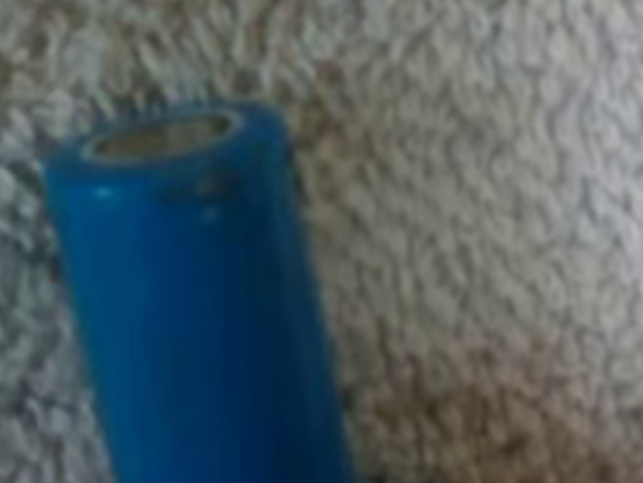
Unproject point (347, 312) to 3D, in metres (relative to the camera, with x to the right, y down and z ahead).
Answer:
(0.002, 0.006, 0.115)

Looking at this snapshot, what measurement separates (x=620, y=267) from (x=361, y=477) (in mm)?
27

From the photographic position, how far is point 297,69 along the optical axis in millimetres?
108

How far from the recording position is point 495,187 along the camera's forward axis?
11.2 centimetres

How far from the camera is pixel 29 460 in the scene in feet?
0.387

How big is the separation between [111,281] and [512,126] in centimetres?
4.1

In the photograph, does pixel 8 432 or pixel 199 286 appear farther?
pixel 8 432

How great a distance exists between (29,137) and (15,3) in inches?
0.41

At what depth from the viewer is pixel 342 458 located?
87 millimetres

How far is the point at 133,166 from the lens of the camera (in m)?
0.080

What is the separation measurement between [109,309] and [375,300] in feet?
0.120

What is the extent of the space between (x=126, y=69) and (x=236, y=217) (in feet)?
0.105

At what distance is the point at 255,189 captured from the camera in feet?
0.260

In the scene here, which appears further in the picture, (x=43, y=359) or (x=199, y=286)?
(x=43, y=359)

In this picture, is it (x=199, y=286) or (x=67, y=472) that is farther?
(x=67, y=472)

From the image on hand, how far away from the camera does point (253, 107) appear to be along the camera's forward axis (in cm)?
10.1

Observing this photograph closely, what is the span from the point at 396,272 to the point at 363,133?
0.012 m

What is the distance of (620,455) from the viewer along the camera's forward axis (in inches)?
4.77

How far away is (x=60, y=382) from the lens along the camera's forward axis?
11.6 centimetres

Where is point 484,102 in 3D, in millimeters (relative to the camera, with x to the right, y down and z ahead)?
(12, -11, 110)

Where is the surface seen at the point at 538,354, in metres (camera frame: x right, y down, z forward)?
(0.017, 0.009, 0.117)
